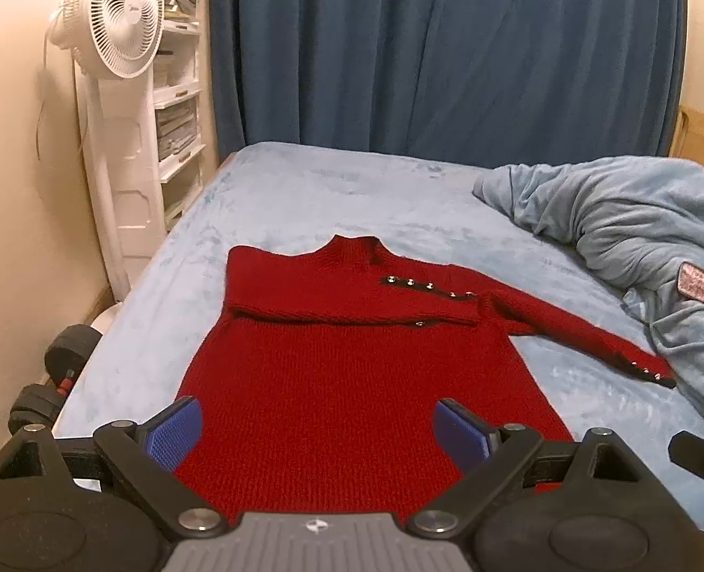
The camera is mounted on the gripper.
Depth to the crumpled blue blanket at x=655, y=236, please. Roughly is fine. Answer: approx. 27 inches
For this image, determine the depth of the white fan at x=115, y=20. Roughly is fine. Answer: approx. 23 inches
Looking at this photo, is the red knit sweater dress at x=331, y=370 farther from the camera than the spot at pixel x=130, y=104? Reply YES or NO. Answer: NO
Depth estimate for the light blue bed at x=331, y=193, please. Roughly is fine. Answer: approx. 43 inches
